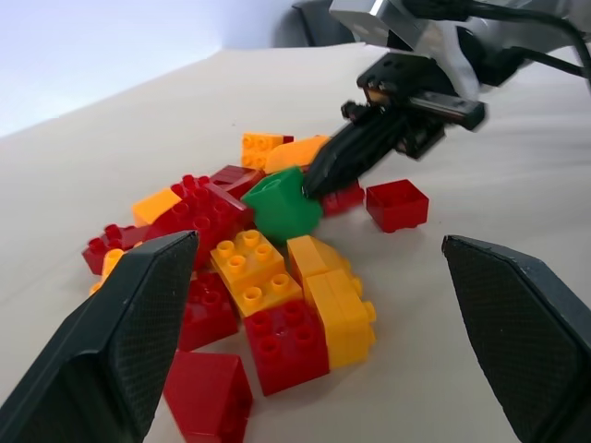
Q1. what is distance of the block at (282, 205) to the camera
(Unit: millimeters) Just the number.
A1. 220

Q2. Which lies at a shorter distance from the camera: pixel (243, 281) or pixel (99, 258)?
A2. pixel (243, 281)

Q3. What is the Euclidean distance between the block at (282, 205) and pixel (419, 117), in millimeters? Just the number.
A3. 96

